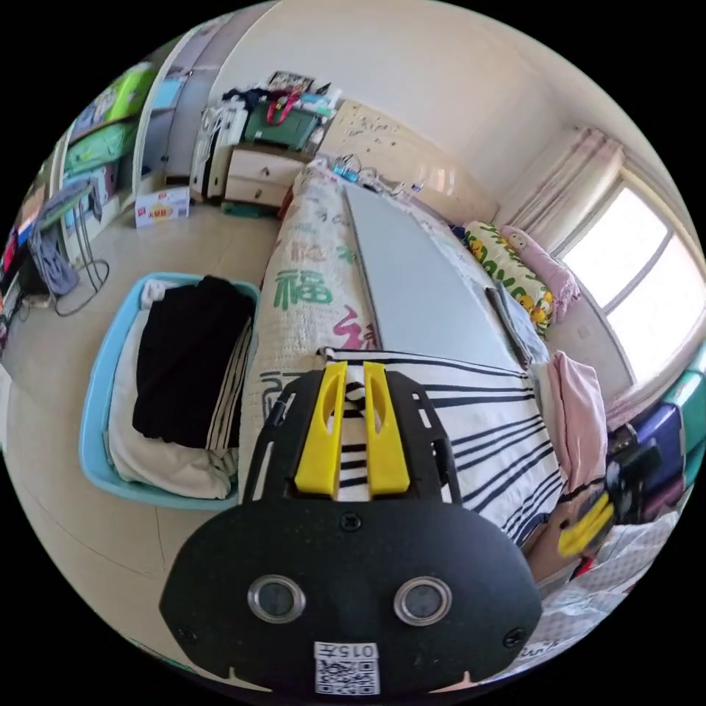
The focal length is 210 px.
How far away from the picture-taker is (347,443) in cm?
24.6

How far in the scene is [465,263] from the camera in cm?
120.4

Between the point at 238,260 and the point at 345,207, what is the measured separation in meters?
0.808

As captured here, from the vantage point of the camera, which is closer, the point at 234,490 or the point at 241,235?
the point at 234,490

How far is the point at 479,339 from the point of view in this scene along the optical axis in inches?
22.75

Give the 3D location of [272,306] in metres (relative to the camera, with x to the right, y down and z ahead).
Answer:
(-0.155, -0.102, 0.350)

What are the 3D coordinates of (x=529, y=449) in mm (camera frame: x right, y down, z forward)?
(448, 227, 393)

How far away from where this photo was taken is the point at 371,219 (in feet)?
2.544

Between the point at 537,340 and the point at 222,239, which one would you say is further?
the point at 222,239

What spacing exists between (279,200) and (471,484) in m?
2.104

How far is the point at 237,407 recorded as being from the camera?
0.459 meters

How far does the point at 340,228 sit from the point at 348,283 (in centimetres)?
33.6

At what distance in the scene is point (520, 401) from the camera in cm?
49.3

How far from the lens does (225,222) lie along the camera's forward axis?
1273 mm

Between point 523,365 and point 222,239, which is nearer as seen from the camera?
point 523,365

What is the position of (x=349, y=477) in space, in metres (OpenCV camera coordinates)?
(-0.009, 0.136, 0.221)

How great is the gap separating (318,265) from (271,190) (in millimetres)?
1589

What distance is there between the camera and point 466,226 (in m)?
1.862

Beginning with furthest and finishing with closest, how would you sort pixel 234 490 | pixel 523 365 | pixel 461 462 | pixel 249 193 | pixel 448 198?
1. pixel 448 198
2. pixel 249 193
3. pixel 523 365
4. pixel 234 490
5. pixel 461 462

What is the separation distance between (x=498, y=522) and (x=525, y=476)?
16.3 centimetres

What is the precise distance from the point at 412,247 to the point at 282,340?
0.753 metres

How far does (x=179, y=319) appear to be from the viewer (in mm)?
416

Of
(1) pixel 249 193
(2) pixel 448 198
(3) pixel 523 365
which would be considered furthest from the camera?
(2) pixel 448 198
